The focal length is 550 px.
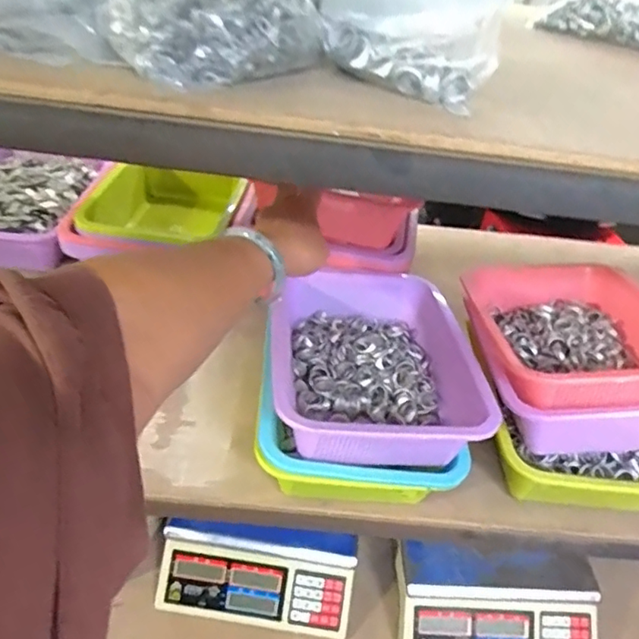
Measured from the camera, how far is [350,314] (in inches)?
26.19

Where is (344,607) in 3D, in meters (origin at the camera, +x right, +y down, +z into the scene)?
(0.035, 0.414, 0.791)

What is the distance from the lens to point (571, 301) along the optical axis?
67.9 centimetres

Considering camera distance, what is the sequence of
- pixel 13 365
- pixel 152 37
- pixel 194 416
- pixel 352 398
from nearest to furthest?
pixel 13 365
pixel 152 37
pixel 352 398
pixel 194 416

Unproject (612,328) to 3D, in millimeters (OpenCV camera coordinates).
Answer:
(327, 11, 613)

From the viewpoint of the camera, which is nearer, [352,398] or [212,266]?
[212,266]

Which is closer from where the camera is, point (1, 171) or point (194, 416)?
point (194, 416)

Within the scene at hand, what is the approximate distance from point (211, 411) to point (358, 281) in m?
0.23

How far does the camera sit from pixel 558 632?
2.569 ft

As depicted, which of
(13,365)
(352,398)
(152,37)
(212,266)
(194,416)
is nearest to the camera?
(13,365)

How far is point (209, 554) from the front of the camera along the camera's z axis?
0.81 m

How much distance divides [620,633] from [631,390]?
0.54 metres

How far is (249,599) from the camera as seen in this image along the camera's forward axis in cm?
79.6

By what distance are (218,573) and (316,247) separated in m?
0.56

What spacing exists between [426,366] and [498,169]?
310 millimetres

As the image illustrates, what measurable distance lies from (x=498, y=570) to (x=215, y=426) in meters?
0.48

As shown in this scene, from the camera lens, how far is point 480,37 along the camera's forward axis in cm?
36.5

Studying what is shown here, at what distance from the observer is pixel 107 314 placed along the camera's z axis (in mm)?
255

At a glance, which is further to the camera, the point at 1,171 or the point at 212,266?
the point at 1,171

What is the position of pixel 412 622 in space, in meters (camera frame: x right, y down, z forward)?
(0.131, 0.426, 0.775)

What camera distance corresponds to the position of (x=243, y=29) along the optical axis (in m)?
0.33

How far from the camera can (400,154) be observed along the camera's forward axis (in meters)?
0.30

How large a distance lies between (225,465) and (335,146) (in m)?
0.38
